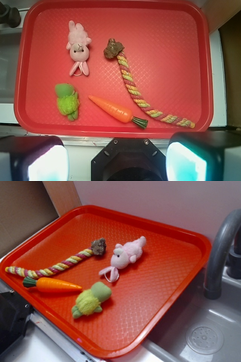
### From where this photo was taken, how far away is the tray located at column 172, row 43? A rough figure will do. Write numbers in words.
Thirty-three centimetres

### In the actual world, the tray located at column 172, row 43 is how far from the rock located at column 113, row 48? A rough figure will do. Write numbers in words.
Fourteen centimetres

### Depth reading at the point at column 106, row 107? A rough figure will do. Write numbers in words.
Twenty-nine centimetres

